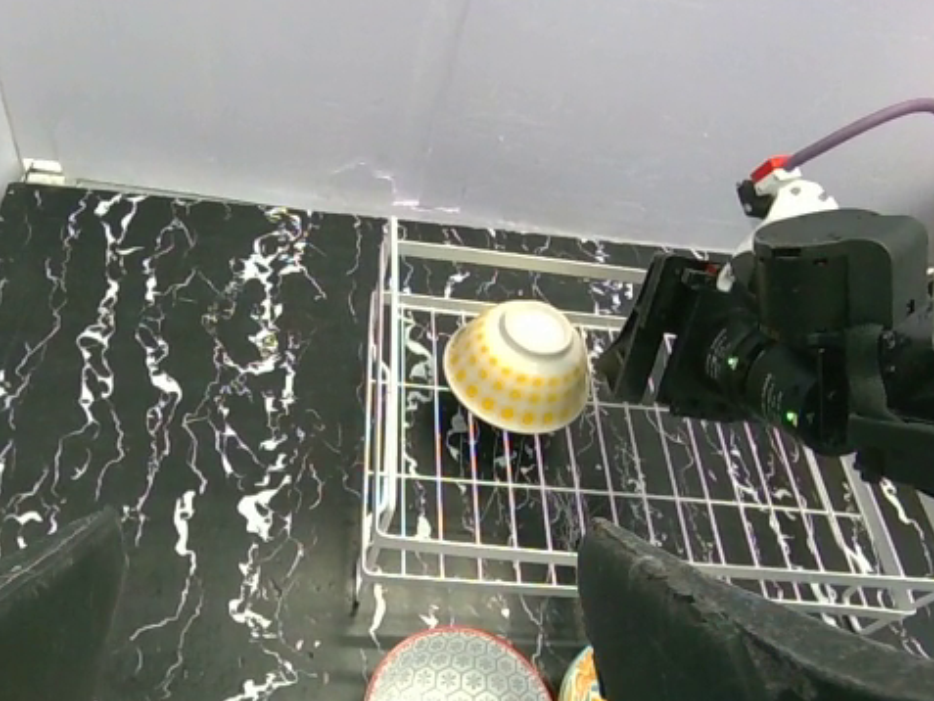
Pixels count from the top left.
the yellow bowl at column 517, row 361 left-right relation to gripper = Right
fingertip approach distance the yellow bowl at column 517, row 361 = 13in
